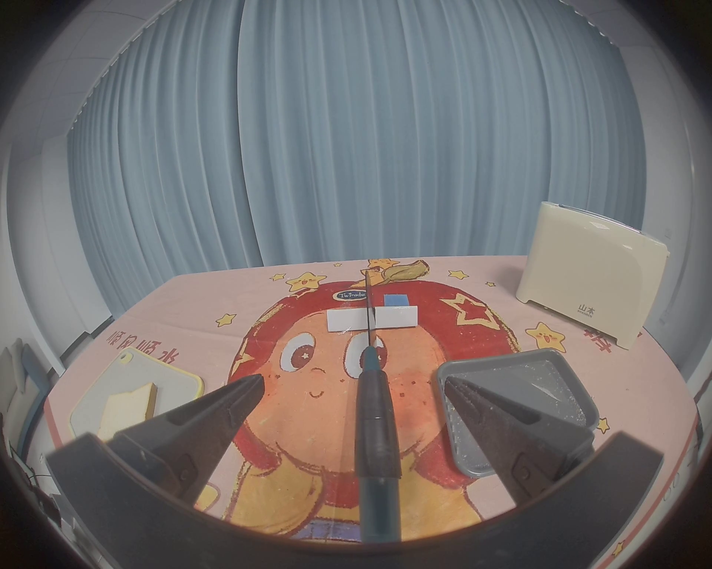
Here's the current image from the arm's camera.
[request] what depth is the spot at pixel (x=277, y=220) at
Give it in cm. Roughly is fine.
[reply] The depth is 92 centimeters.
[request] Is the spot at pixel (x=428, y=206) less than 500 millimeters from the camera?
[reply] Nope.
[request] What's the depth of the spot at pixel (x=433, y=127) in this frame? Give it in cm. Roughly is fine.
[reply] Approximately 67 centimeters.
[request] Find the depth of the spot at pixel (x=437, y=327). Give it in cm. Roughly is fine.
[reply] The spot at pixel (x=437, y=327) sits about 24 centimeters away.
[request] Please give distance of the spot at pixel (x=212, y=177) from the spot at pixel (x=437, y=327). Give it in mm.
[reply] ~1198 millimeters
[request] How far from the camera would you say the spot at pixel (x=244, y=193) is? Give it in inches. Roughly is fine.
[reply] 33 inches.
